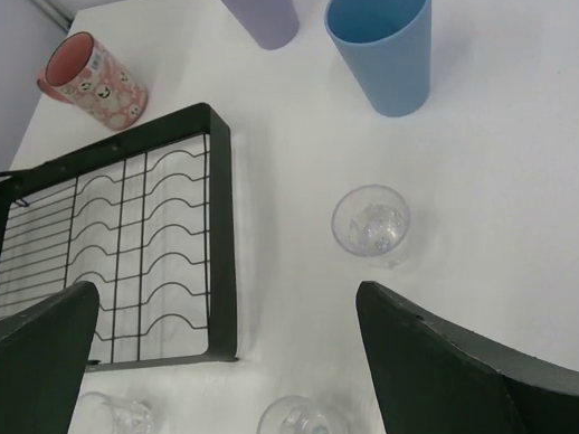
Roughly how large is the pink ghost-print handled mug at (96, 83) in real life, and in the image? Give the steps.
Physical size ≈ 14.2 cm
Opposite edges: (57, 48), (135, 119)
Apparent size = √((135 - 57)² + (119 - 48)²) = 105 px
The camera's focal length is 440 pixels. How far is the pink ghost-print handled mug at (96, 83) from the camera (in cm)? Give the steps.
Depth = focal length × physical size / apparent size = 440 × 14.2 / 105 = 59.5 cm
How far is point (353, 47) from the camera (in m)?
0.359
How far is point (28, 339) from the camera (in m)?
0.099
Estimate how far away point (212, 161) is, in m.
0.470
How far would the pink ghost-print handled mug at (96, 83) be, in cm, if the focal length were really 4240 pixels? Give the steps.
Depth = focal length × physical size / apparent size = 4240 × 14.2 / 105 = 573.4 cm
